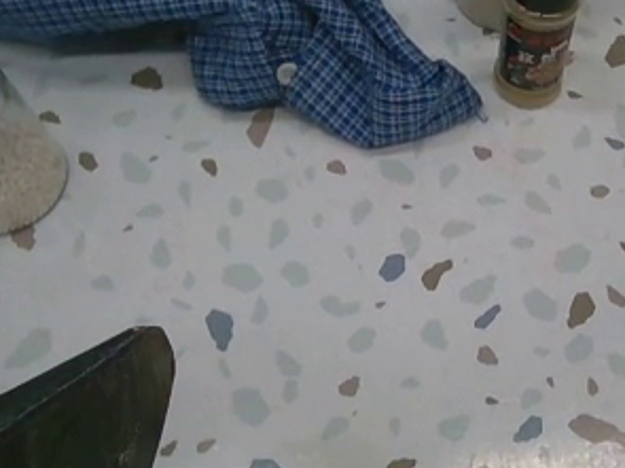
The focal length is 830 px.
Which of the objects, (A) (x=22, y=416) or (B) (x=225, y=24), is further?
(B) (x=225, y=24)

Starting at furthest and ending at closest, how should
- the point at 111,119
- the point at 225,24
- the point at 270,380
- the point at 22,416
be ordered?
the point at 111,119, the point at 225,24, the point at 270,380, the point at 22,416

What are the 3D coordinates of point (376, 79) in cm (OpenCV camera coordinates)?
(3.3, -7.9, 42.2)

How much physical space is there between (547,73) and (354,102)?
10.4 centimetres

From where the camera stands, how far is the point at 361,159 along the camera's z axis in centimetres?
44.6

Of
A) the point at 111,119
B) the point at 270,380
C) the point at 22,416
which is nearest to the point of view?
the point at 22,416

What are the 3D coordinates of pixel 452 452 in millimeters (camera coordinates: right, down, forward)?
(64, 99, 373)

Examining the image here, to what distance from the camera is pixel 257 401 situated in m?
0.396

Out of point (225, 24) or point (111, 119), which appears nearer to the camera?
point (225, 24)

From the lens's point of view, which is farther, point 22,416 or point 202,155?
point 202,155

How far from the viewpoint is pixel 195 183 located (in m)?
0.452

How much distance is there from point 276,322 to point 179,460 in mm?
76

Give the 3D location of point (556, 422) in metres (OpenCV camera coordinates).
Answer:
(0.112, 0.088, 0.372)

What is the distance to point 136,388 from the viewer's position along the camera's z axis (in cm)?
13.8

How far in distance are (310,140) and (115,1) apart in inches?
4.70

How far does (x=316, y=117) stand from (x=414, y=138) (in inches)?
2.08

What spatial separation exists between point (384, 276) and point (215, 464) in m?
0.118

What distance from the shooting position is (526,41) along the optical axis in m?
0.401

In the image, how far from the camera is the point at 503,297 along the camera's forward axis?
1.318 ft

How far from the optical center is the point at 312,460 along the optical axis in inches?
14.99

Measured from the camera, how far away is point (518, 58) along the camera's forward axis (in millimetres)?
416

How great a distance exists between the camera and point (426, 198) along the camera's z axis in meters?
0.431

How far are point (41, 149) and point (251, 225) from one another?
0.109 m
